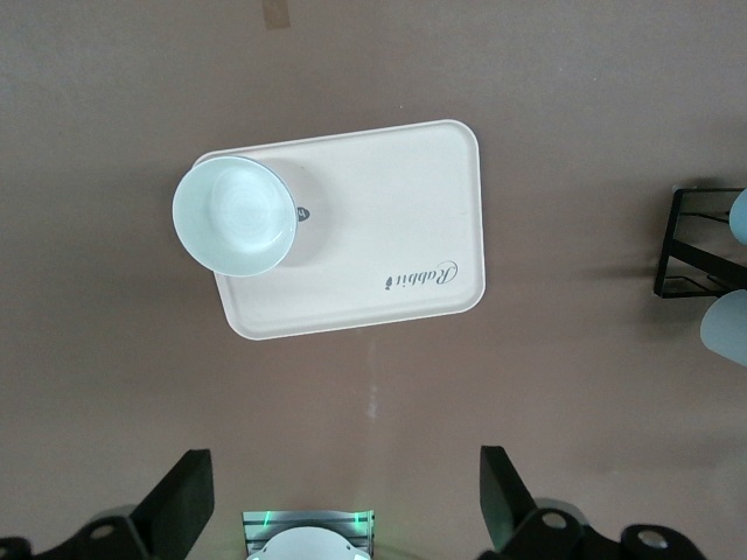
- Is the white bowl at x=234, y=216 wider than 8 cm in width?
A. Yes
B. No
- A
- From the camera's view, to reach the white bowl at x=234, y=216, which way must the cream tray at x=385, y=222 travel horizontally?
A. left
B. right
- A
